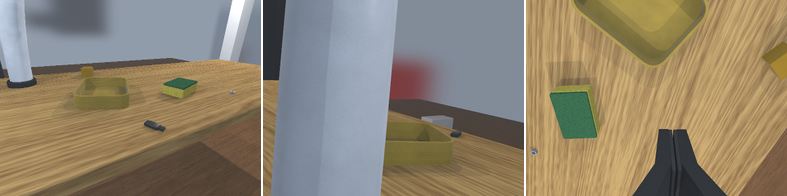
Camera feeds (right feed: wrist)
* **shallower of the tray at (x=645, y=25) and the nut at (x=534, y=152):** the tray
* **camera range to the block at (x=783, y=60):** 15.1 in
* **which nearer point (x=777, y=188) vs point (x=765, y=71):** point (x=765, y=71)
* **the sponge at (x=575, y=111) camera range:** 17.4 in
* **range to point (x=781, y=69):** 15.4 in
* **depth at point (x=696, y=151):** 21.2 in
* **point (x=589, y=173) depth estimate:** 22.8 in
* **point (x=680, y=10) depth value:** 14.9 in
